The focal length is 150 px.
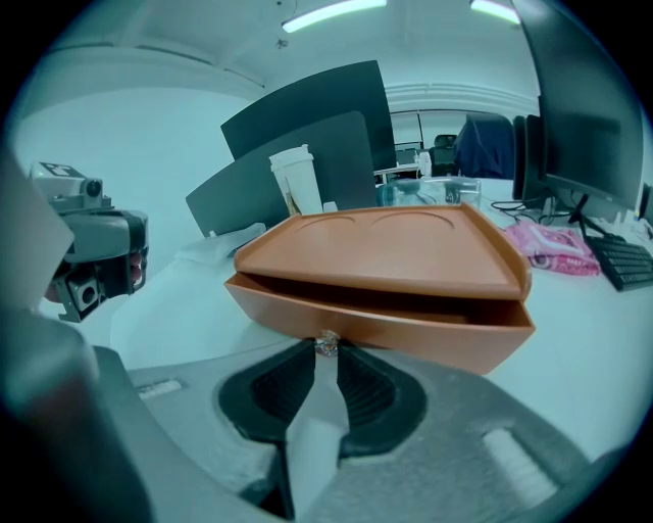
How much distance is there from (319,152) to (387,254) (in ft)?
1.12

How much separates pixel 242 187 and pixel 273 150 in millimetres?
173

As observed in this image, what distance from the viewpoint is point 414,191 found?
1.174 ft

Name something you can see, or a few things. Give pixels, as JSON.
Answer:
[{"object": "small silver knob", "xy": [324, 345]}]

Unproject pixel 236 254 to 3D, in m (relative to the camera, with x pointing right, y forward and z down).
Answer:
(-0.107, 0.164, -0.009)

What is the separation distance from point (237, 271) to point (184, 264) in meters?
0.58

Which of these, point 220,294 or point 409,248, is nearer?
point 409,248

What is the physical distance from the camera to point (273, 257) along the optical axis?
15.4 centimetres

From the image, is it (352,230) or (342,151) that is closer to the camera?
(352,230)

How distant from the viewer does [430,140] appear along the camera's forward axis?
2.28 m

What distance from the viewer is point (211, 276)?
0.33 m

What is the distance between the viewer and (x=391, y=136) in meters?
0.40

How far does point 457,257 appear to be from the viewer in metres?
0.09

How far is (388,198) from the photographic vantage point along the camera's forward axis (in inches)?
14.16

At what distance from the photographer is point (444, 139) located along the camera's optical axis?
1.39m

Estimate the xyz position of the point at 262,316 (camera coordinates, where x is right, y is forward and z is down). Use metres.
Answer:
(-0.070, 0.152, 0.058)

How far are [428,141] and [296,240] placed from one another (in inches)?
149.98

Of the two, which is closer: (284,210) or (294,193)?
(294,193)
